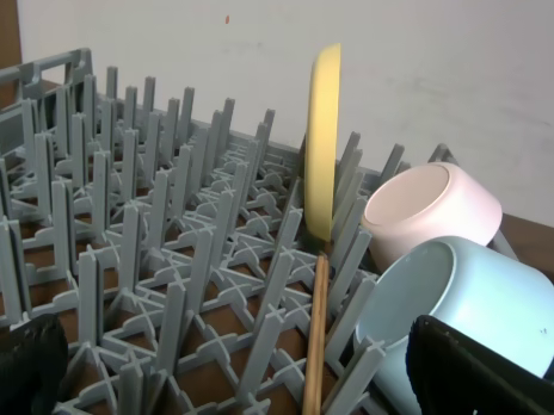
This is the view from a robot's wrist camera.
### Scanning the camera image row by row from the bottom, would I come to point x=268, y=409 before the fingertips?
Yes.

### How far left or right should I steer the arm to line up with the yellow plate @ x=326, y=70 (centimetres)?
I'd say 7.0 centimetres right.

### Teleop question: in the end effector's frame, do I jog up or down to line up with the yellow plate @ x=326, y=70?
Shift up.

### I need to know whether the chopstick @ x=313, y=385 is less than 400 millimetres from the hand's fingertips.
Yes

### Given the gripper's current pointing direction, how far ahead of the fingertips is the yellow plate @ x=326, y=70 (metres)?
0.233 metres from the fingertips.

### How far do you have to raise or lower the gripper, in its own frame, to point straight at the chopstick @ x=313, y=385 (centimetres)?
Shift 14.0 centimetres down.

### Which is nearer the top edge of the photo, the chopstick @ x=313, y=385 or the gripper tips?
The gripper tips are closer to the top edge than the chopstick @ x=313, y=385.

